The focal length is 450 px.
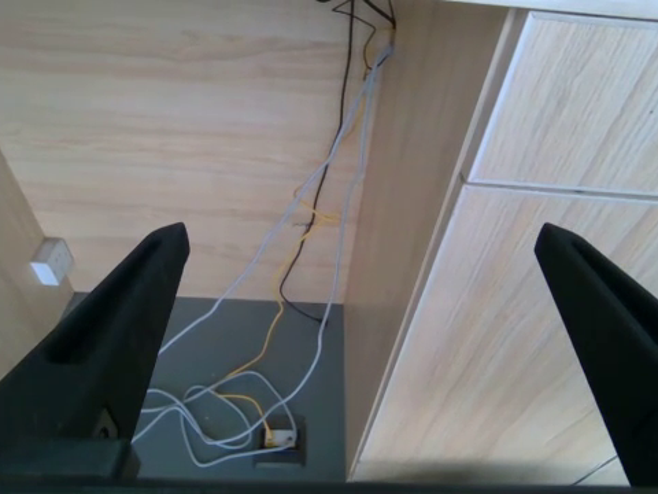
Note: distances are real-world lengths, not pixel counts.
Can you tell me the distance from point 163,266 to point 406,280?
1.349 feet

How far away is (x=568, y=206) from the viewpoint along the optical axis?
36.5cm

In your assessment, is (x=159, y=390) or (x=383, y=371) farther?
(x=159, y=390)

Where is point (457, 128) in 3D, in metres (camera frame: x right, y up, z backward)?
(0.101, 0.093, -0.362)

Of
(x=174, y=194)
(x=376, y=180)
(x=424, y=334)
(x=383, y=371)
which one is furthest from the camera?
(x=174, y=194)

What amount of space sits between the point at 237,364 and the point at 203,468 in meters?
0.244

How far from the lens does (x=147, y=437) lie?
1.044m

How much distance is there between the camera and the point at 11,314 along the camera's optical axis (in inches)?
39.57

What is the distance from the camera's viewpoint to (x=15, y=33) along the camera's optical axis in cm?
79.7

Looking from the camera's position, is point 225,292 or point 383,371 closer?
point 383,371

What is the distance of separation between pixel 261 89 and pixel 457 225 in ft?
1.936

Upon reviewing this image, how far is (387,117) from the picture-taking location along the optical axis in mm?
727

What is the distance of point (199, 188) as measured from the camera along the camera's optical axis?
1.014m

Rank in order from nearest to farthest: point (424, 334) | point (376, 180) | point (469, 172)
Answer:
point (469, 172)
point (424, 334)
point (376, 180)

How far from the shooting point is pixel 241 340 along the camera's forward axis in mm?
1186

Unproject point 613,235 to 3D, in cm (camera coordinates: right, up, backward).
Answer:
(24.1, 1.0, -38.5)

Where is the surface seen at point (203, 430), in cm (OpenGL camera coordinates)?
(-28.6, -42.1, -104.9)

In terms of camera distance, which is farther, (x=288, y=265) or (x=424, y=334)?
(x=288, y=265)

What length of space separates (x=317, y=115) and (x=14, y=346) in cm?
83.4

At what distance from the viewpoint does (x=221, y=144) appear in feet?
3.071

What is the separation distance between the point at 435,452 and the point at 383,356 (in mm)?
266

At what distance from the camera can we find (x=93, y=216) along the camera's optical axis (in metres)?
1.075

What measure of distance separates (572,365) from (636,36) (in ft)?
1.296
